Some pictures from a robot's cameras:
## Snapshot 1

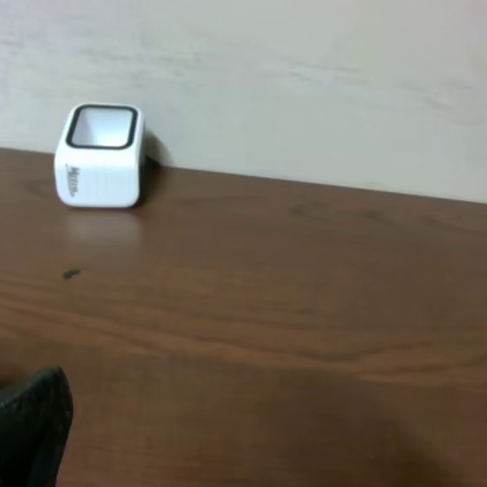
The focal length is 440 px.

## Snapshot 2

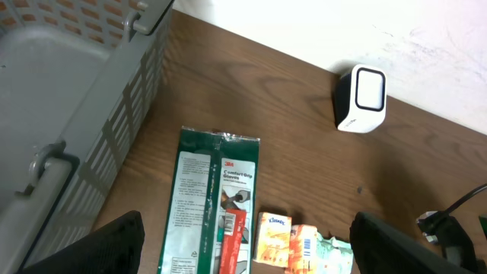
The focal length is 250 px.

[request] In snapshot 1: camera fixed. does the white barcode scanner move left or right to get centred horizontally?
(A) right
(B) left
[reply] (A)
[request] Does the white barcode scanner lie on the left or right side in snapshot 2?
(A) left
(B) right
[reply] (B)
